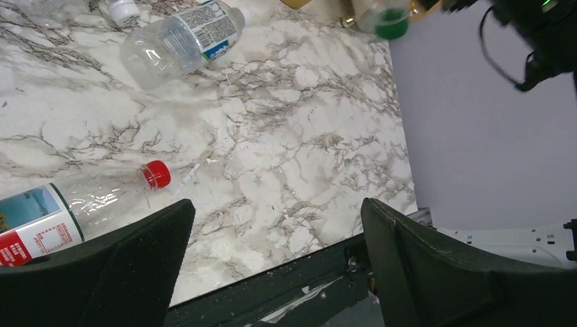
**camera frame (x right, y down, z forward): where is the bottle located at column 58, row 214 relative to the fingertip point, in cm?**
(-19.0, 2.2, 9.8)

